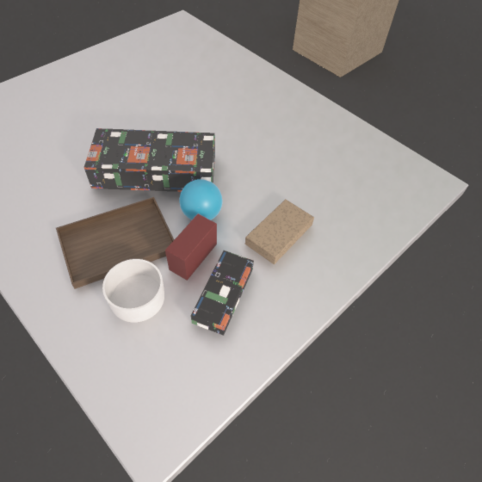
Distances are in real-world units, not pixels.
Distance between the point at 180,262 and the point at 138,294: 3.1 inches
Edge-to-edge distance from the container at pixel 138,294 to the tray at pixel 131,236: 0.4 inches
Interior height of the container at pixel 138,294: 1.4 inches
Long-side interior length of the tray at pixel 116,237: 5.9 inches
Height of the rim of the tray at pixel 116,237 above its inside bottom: 0.4 inches
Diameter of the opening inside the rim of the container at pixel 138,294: 2.9 inches
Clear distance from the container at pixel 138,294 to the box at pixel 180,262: 0.9 inches
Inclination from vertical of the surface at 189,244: 90 deg
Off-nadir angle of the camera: 36 deg
